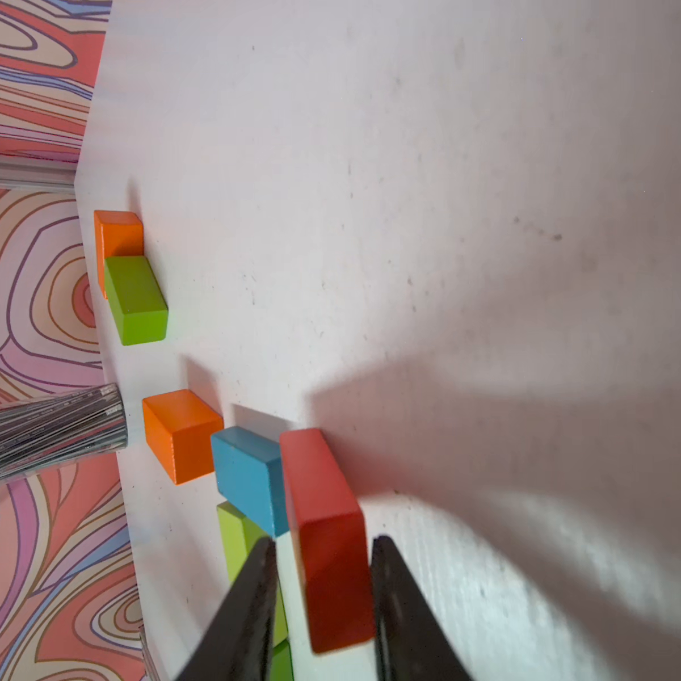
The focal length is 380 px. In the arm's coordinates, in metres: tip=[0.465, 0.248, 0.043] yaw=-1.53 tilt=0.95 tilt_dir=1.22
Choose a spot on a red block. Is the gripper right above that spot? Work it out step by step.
Red block: at (320, 502)
Where the gripper would land: (329, 557)
Gap right in the image ~ -0.003 m
Gap up in the image ~ 0.012 m
Image right, in the arm's axes = (cos(yaw), sin(yaw)) = (cos(-1.53), sin(-1.53)) = (0.041, -0.999)
Image up, in the arm's axes = (-sin(yaw), cos(yaw)) = (0.999, 0.041)
Move = gap right * image right + gap up * image up = -0.003 * (0.041, -0.999) + 0.012 * (0.999, 0.041) = (0.012, 0.003) m
Goal = tip + move = (0.465, 0.248) + (0.012, 0.003) = (0.477, 0.251) m
Distance to move = sqrt(0.012**2 + 0.003**2) = 0.012 m
Lined up (within 0.02 m)? 0.012 < 0.02, so yes
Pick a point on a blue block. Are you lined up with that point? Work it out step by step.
Blue block: at (244, 455)
Where the gripper would land: (329, 557)
Gap right in the image ~ -0.075 m
Gap up in the image ~ -0.006 m (measured parallel to the ground, though from here the point appears above the landing spot)
Image right, in the arm's axes = (cos(yaw), sin(yaw)) = (cos(-1.53), sin(-1.53)) = (0.041, -0.999)
Image up, in the arm's axes = (-sin(yaw), cos(yaw)) = (0.999, 0.041)
Move = gap right * image right + gap up * image up = -0.075 * (0.041, -0.999) + (-0.006) * (0.999, 0.041) = (-0.009, 0.075) m
Goal = tip + move = (0.465, 0.248) + (-0.009, 0.075) = (0.456, 0.323) m
Distance to move = sqrt((-0.009)**2 + 0.075**2) = 0.076 m
Lined up (within 0.02 m)? 0.076 >= 0.02, so no
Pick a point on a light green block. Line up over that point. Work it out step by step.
Light green block: at (138, 308)
Where the gripper would land: (329, 557)
Gap right in the image ~ -0.222 m
Gap up in the image ~ 0.043 m
Image right, in the arm's axes = (cos(yaw), sin(yaw)) = (cos(-1.53), sin(-1.53)) = (0.041, -0.999)
Image up, in the arm's axes = (-sin(yaw), cos(yaw)) = (0.999, 0.041)
Move = gap right * image right + gap up * image up = -0.222 * (0.041, -0.999) + 0.043 * (0.999, 0.041) = (0.034, 0.224) m
Goal = tip + move = (0.465, 0.248) + (0.034, 0.224) = (0.499, 0.472) m
Distance to move = sqrt(0.034**2 + 0.224**2) = 0.227 m
Lined up to begin with (within 0.02 m)? 0.227 >= 0.02, so no
